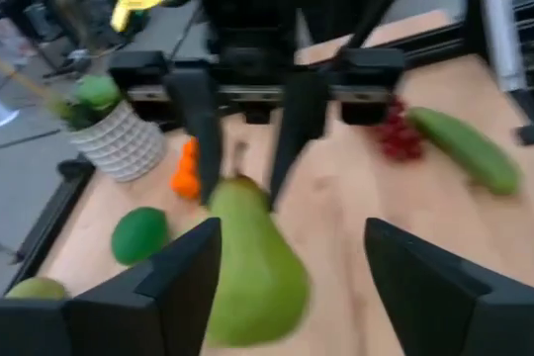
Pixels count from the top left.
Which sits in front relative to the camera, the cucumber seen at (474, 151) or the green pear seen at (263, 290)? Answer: the green pear
